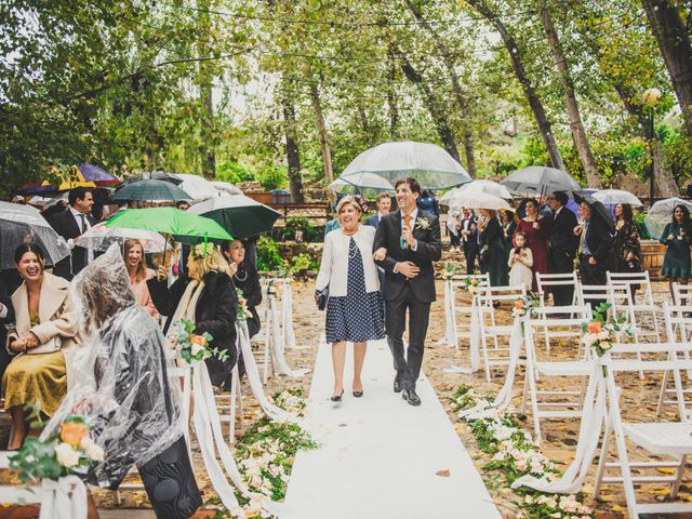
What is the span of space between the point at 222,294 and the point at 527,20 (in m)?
14.2

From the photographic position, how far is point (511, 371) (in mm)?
5703

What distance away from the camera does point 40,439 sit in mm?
2602

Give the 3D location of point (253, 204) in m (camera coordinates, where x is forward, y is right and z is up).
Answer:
(6.46, -0.96, 0.57)

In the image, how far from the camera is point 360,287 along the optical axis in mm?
5992

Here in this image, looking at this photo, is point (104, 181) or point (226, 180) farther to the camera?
point (226, 180)

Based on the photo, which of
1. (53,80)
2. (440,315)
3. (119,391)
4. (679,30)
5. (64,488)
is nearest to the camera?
(64,488)

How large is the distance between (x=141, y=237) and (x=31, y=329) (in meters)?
2.03

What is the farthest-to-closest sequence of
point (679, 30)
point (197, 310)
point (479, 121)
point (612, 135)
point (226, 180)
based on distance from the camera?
1. point (226, 180)
2. point (479, 121)
3. point (612, 135)
4. point (679, 30)
5. point (197, 310)

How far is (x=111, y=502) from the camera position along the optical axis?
4094 mm

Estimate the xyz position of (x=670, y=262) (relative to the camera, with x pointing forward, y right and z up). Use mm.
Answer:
(11930, 6229, -52)

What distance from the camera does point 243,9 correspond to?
1245 cm

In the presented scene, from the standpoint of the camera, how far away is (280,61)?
1255cm

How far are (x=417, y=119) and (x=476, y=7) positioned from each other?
206 inches

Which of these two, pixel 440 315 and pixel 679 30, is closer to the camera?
pixel 679 30

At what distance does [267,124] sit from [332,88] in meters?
2.99

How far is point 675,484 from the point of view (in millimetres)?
3936

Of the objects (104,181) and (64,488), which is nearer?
(64,488)

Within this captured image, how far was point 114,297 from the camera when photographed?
329 centimetres

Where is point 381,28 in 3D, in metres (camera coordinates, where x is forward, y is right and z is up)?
(19.78, 1.12, 7.34)

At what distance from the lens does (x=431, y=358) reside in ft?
27.0

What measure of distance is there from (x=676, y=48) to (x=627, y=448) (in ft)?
18.1

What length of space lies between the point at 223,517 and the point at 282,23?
1125cm
